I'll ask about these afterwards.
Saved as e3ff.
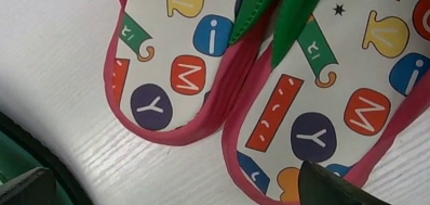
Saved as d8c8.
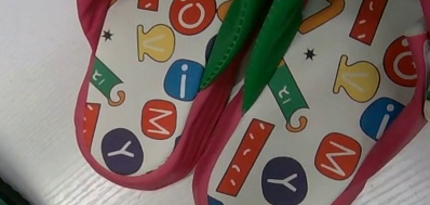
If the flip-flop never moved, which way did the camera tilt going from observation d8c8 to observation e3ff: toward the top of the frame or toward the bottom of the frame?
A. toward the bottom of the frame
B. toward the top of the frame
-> A. toward the bottom of the frame
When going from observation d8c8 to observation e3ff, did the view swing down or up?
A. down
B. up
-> A. down
